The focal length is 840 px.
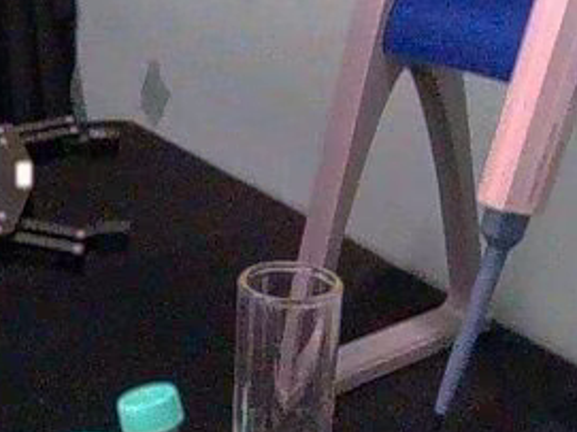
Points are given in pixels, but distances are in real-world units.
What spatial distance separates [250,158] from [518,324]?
1.077 ft

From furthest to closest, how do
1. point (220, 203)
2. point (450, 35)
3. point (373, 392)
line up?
point (220, 203) → point (373, 392) → point (450, 35)

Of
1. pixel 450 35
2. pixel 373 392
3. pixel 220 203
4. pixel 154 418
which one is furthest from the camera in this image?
pixel 220 203

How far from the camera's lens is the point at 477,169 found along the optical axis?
55.3 cm

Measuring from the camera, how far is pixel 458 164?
1.621ft

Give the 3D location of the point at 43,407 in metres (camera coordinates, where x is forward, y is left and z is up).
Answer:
(0.482, 0.143, -0.112)

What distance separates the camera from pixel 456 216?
1.708ft

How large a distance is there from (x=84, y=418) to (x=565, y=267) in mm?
303

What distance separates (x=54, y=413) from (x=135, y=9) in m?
0.56

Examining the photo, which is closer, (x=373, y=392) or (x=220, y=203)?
(x=373, y=392)

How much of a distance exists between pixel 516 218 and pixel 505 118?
40 mm

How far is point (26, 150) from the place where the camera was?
0.47 meters

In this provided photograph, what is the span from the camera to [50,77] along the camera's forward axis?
1.07 m

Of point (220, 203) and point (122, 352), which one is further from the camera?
point (220, 203)

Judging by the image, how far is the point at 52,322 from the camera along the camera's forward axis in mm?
569

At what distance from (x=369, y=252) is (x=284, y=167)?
0.13m

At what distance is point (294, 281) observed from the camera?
0.14 metres

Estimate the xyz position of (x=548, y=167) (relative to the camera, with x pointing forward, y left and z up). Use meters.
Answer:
(0.332, -0.100, 0.019)

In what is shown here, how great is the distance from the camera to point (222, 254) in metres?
0.67

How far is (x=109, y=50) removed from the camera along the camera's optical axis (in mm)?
996

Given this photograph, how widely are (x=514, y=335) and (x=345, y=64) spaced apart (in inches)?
9.12

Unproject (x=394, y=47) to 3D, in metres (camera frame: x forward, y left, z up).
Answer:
(0.424, -0.053, 0.085)
